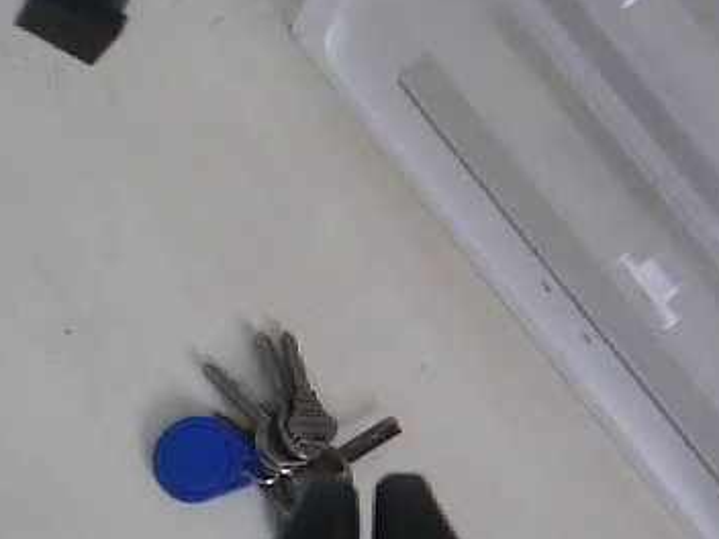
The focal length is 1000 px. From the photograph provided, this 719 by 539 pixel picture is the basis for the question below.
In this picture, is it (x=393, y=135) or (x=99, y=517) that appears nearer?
(x=99, y=517)

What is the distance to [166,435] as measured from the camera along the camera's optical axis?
0.368 m

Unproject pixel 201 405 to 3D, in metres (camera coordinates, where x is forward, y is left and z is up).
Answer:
(0.379, 0.059, -0.051)

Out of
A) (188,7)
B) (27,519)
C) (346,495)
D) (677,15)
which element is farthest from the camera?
(188,7)

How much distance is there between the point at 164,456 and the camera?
365 millimetres

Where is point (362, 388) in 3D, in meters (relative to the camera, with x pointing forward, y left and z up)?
(0.402, -0.001, -0.048)

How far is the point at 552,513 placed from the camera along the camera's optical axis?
411 millimetres

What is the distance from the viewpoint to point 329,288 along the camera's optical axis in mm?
412

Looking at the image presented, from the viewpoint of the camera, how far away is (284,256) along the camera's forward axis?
1.345ft

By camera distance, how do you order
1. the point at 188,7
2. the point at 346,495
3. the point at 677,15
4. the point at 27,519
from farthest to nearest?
the point at 188,7
the point at 27,519
the point at 677,15
the point at 346,495

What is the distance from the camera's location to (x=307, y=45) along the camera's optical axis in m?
0.437

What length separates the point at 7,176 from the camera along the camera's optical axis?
0.383 metres

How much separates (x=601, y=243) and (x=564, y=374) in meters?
0.086

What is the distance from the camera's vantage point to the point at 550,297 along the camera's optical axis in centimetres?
43.7

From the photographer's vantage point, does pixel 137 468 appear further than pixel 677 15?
Yes

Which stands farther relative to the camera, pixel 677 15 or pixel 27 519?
pixel 27 519

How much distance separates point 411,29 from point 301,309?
118mm

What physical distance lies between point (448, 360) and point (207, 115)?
143 millimetres

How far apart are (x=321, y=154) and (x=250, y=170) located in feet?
0.110

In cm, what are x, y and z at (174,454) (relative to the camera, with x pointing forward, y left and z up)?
(36.6, 6.7, -6.7)

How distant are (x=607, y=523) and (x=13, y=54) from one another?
305 millimetres

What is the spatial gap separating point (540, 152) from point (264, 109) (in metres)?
0.128

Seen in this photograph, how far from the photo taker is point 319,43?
425 millimetres
